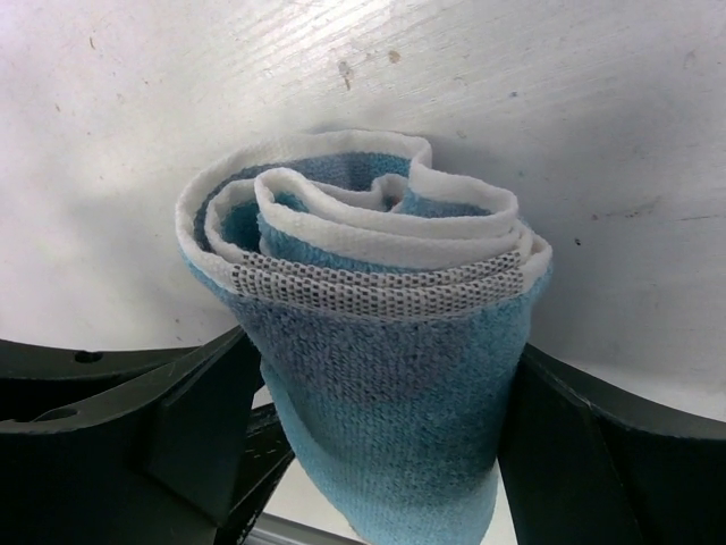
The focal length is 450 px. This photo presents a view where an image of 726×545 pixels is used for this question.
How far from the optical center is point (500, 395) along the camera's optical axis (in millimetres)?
105

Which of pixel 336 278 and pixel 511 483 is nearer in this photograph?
pixel 336 278

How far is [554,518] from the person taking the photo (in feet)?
0.288

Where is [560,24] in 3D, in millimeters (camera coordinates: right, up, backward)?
(40, 54, -94)

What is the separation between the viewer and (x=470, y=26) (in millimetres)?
102

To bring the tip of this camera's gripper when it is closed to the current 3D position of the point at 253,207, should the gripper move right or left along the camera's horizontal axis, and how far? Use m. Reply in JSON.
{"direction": "left", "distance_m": 0.028}

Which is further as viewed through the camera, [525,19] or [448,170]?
[448,170]

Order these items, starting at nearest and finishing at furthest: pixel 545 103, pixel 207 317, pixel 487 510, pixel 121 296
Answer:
pixel 545 103, pixel 487 510, pixel 207 317, pixel 121 296

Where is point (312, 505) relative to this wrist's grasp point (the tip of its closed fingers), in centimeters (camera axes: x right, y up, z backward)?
(-3.9, -13.4, -14.8)

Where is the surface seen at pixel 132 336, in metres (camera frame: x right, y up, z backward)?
(-0.148, -0.035, -0.273)

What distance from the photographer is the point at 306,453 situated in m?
0.127

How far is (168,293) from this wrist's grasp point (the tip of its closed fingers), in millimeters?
128

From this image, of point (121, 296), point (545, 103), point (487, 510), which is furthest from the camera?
point (121, 296)

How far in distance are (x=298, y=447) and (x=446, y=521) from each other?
48mm

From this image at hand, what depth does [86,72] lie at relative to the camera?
0.539 feet

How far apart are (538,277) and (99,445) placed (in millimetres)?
80

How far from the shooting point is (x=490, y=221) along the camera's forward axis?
0.090m

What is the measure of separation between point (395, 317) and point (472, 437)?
45mm

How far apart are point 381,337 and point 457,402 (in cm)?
2.7

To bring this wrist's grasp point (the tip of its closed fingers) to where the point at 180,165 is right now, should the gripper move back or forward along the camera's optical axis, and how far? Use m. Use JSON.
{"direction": "forward", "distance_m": 0.021}

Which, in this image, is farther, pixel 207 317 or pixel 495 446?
pixel 207 317

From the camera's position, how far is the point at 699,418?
70 mm

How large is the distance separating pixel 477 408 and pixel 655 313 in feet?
0.195

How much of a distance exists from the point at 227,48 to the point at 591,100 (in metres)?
0.103

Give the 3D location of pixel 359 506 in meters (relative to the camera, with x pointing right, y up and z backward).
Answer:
(-0.004, -0.066, -0.128)

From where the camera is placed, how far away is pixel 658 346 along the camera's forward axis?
4.93 inches

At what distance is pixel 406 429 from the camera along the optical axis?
0.337ft
